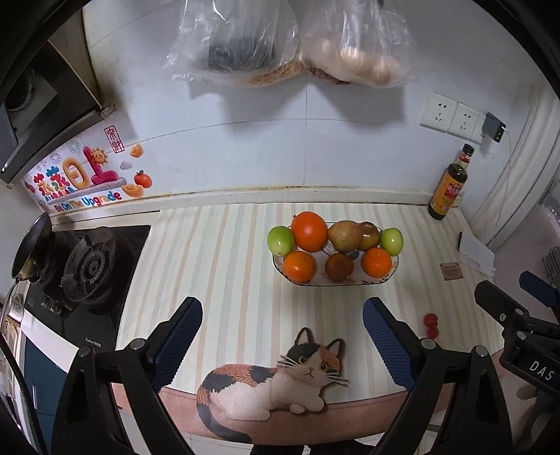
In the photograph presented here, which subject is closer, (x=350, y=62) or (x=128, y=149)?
(x=350, y=62)

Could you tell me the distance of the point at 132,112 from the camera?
13.18 inches

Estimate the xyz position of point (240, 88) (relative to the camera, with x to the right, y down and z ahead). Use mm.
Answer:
(-78, -284, 331)

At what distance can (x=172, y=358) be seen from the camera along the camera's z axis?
7.3 cm

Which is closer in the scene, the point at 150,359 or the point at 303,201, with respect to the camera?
the point at 150,359

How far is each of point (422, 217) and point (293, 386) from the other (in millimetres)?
548

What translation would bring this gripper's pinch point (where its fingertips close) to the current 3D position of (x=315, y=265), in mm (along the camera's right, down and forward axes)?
(66, 19, 283)

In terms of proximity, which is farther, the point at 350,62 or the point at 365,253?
the point at 365,253

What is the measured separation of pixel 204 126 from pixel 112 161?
0.307m

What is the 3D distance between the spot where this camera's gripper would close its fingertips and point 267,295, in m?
0.304

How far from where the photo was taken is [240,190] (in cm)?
54.6

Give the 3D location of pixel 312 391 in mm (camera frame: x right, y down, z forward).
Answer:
(54, 270, 305)

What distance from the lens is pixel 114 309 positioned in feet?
1.285

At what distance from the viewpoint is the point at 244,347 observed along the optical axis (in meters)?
0.360

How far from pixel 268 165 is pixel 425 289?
1.544ft

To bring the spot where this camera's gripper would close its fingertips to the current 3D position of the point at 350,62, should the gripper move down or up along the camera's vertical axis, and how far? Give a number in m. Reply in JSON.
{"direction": "up", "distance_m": 0.270}

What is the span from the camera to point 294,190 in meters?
0.541

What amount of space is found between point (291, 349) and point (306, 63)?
49.7 centimetres

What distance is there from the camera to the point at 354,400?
0.940 feet

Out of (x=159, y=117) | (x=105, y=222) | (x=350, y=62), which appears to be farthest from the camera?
(x=105, y=222)

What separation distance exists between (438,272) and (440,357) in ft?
1.625

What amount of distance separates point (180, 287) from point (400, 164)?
608mm

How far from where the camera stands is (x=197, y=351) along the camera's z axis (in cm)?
35.2

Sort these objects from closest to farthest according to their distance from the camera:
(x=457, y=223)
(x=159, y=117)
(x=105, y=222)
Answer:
1. (x=159, y=117)
2. (x=457, y=223)
3. (x=105, y=222)

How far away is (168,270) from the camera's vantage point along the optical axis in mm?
460

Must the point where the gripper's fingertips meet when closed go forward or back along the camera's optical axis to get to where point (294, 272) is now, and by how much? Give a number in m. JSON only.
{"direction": "forward", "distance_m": 0.262}

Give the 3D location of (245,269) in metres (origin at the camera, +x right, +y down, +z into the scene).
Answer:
(-0.078, 0.068, 0.457)
